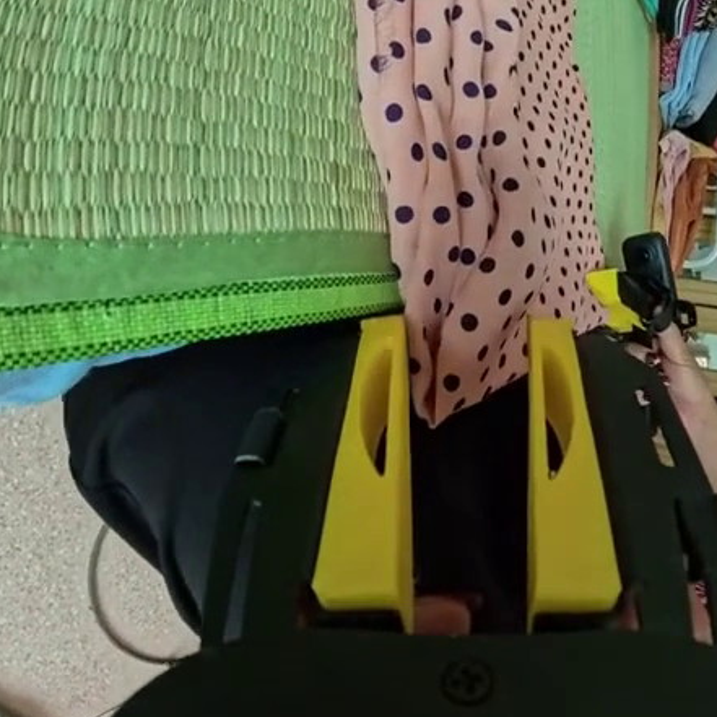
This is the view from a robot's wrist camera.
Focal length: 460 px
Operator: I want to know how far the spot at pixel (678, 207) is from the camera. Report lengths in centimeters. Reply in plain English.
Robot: The z-distance from the camera to the spot at pixel (678, 207) is 122.9 cm.
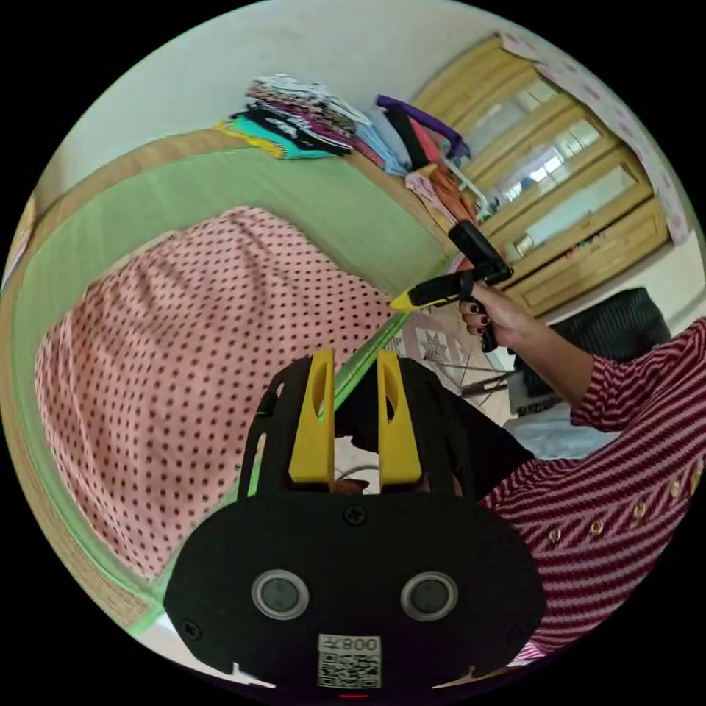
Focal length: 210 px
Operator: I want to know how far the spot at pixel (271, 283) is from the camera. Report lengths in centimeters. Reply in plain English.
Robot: The z-distance from the camera to the spot at pixel (271, 283) is 30.5 cm.
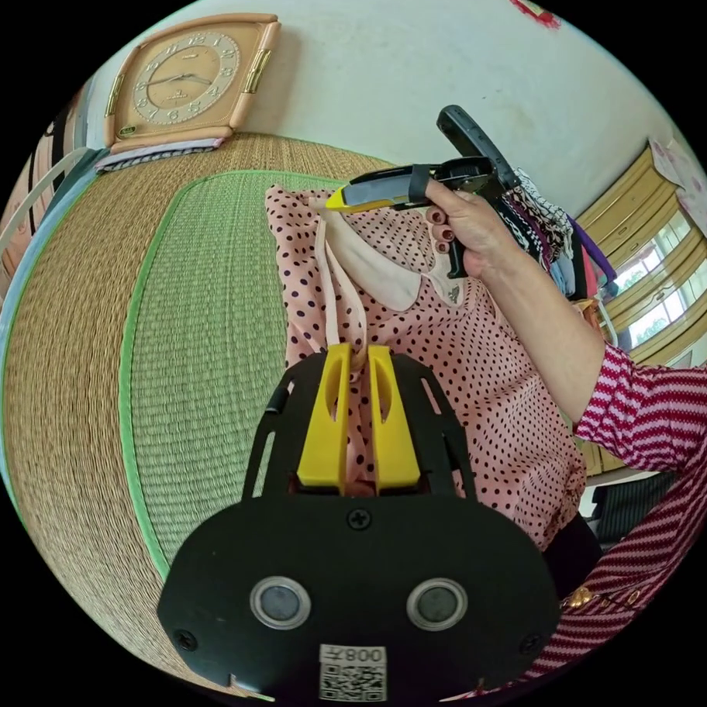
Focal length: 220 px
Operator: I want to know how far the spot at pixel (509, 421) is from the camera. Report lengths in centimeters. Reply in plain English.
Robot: The z-distance from the camera to the spot at pixel (509, 421) is 27.2 cm.
